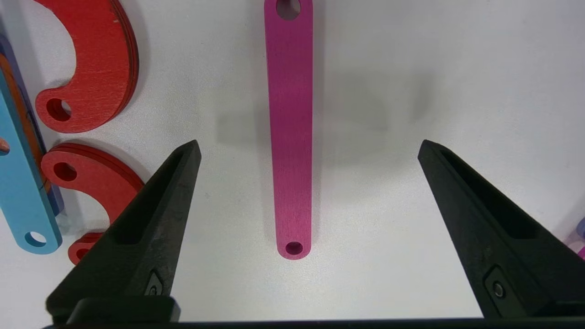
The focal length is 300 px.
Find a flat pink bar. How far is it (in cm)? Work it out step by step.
Pixel: (290, 132)
Edges: (270, 130), (312, 130)
Span in pixels = 312 - 270 = 42 px
Actual span ≈ 1.8 cm
Distance from the camera = focal length * actual span / span in pixels = 300 * 1.8 / 42 = 12.9 cm
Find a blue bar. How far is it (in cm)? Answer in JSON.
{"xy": [23, 182], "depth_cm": 13.2}
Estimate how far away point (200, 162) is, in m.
0.14
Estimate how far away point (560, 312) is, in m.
0.06
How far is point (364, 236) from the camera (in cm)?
16.1
